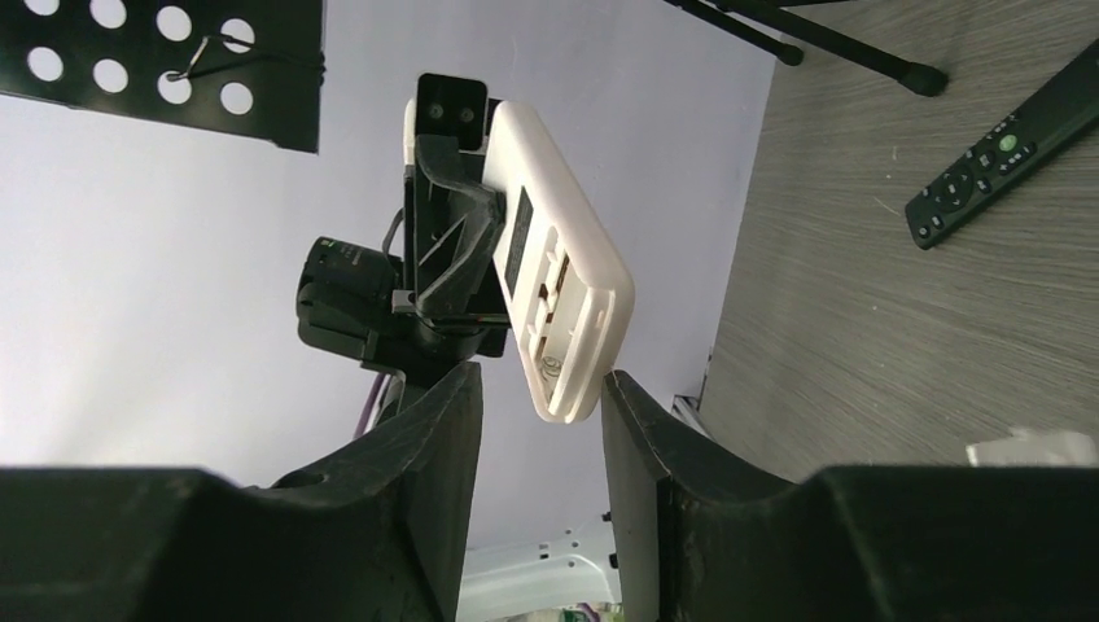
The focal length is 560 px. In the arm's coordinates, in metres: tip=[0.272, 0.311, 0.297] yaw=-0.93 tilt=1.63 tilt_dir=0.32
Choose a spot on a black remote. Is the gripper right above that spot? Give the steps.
Black remote: pixel (1055, 117)
Spot straight below the gripper: (565, 379)
Offset right in the image ≈ 0.076 m
Offset up in the image ≈ 0.186 m
Image right, in the arm's axes = (cos(yaw), sin(yaw)) = (cos(-0.93), sin(-0.93)) = (0.598, -0.802)
Image up, in the arm's axes = (-sin(yaw), cos(yaw)) = (0.802, 0.598)
Move = offset right * image right + offset up * image up = 0.076 * (0.598, -0.802) + 0.186 * (0.802, 0.598) = (0.195, 0.050) m
New position = tip + move = (0.272, 0.311) + (0.195, 0.050) = (0.467, 0.361) m
Length of the move = sqrt(0.195^2 + 0.050^2) = 0.201 m
Lined up (within 0.02 m)? 0.201 >= 0.02, so no
